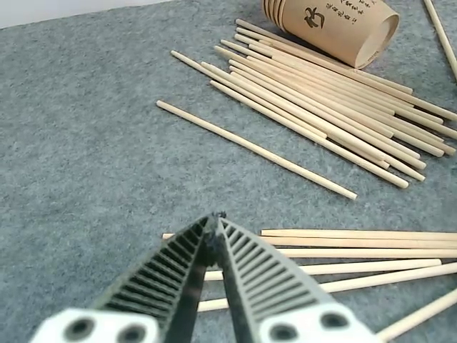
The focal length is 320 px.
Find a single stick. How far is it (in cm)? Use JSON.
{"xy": [253, 148], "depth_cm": 26.2}
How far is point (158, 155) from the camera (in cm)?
27.5
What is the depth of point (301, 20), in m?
0.303
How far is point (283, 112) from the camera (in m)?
0.281
